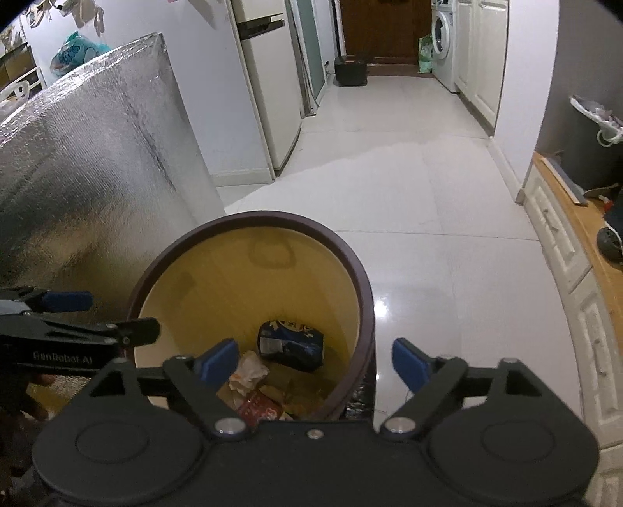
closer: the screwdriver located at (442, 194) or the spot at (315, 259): No screwdriver visible
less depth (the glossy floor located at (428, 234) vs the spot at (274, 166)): The glossy floor located at (428, 234)
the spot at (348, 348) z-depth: 372 mm
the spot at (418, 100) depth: 1724 mm
